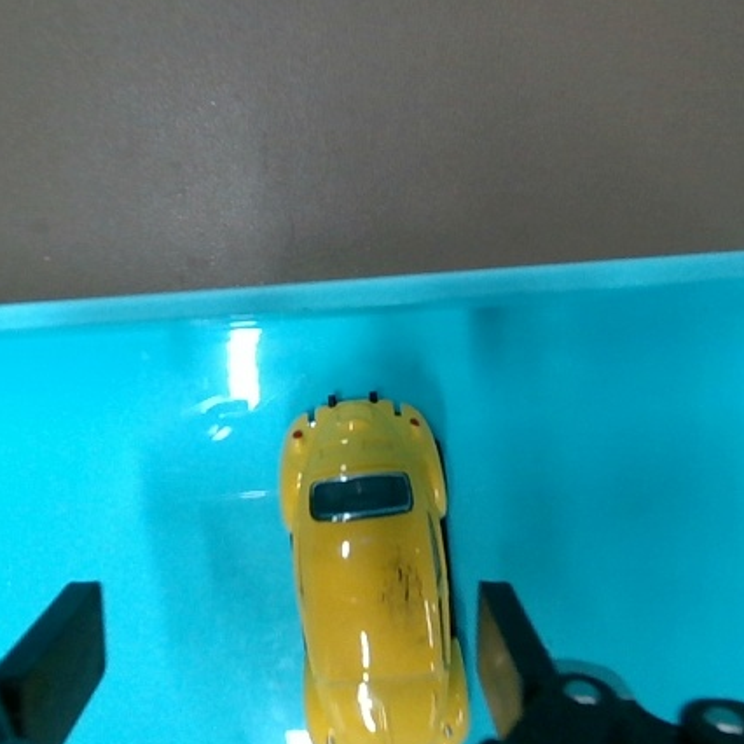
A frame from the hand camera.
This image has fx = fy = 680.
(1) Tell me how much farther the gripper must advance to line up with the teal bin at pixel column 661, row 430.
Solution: About 3.2 centimeters along the axis.
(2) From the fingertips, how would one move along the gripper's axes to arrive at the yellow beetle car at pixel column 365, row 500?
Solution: About 1.8 centimeters right, 2.5 centimeters up and 0.1 centimeters back.
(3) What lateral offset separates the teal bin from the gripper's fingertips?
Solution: About 10.4 centimeters right.
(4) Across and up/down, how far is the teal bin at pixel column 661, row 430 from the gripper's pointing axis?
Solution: The in-plane displacement from the gripper axis to the teal bin at pixel column 661, row 430 amounts to 10.4 centimeters right and 3.4 centimeters up.
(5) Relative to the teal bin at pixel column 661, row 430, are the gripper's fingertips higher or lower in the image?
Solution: In the image, the gripper's fingertips appear lower than the teal bin at pixel column 661, row 430.
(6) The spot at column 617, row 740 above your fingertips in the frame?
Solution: No.
